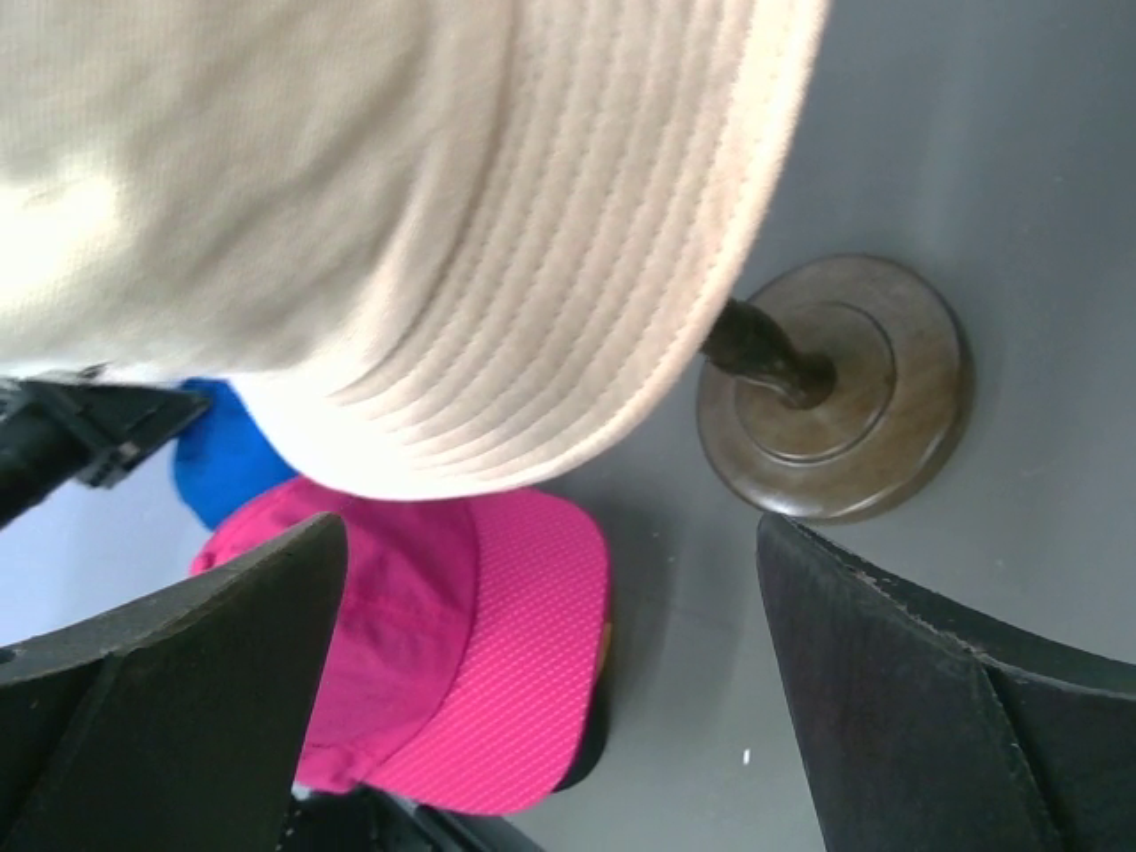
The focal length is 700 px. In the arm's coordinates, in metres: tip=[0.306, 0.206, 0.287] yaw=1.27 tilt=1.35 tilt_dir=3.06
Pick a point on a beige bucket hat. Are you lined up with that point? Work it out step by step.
Beige bucket hat: at (451, 229)
Going straight down, the gripper lands at: (941, 633)
Gap right in the image ≈ 0.019 m (measured parallel to the ground, though from here the point appears left of the landing spot)
Gap up in the image ≈ 0.041 m
Image right, in the arm's axes = (cos(yaw), sin(yaw)) = (cos(1.27), sin(1.27)) = (0.296, 0.955)
Image up, in the arm's axes = (-sin(yaw), cos(yaw)) = (-0.955, 0.296)
Move = gap right × image right + gap up × image up = 0.019 × (0.296, 0.955) + 0.041 × (-0.955, 0.296) = (-0.034, 0.030) m
Goal = tip + move = (0.306, 0.206) + (-0.034, 0.030) = (0.272, 0.236) m
Length of the move = √((-0.034)² + 0.030²) = 0.045 m
Lined up (within 0.02 m)? 0.045 ≥ 0.02, so no
